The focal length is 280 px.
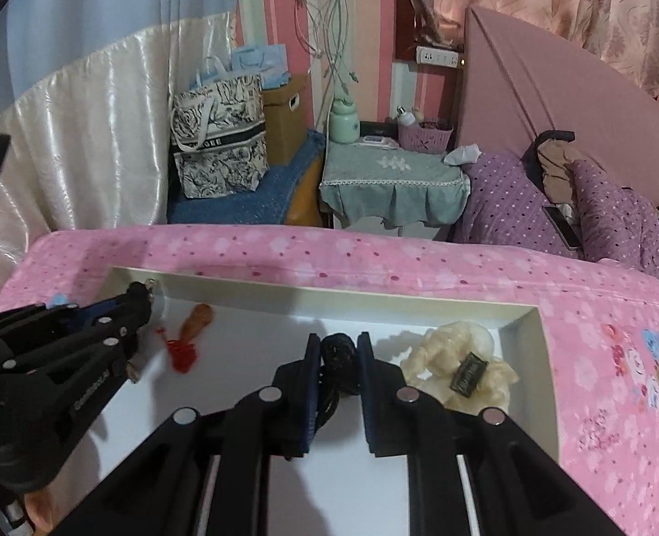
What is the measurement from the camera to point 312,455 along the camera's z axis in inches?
5.40

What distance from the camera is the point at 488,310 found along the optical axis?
0.16 metres

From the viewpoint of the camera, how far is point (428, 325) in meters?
0.18

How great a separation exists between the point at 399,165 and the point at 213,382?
850 mm

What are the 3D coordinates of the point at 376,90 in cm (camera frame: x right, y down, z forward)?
(16.4, -63.5, 86.3)

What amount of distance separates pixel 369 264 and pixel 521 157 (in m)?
0.97

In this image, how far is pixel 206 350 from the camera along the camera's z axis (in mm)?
179

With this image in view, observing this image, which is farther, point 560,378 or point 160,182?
point 160,182

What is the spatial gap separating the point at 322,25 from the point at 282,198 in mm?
636

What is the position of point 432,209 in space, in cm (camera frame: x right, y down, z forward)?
(31.5, -17.9, 81.8)

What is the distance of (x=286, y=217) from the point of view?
29.48 inches

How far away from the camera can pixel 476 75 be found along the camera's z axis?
2.119ft

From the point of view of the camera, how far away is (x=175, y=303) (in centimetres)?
20.0

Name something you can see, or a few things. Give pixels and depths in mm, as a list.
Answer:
- black tag (468, 376): 142 mm

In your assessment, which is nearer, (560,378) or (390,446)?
(390,446)

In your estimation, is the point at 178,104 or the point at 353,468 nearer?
the point at 353,468

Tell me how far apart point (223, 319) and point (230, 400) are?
0.199ft

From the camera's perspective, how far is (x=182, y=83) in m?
0.58
